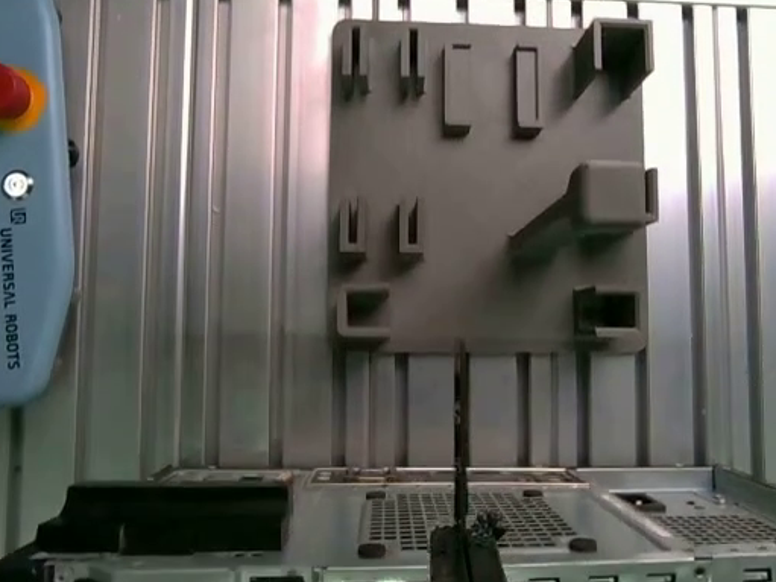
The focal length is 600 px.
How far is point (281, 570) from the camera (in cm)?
21.0
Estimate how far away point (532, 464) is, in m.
0.390
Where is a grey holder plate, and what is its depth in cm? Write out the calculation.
Position in the image: (492, 190)
Edges: (493, 28), (493, 351)
Apparent size = 351 - 28 = 323 px
Actual size ≈ 21.4 cm
Depth = focal length · actual size / apparent size = 600 · 21.4 / 323 = 39.8 cm
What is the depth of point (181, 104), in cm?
38.9
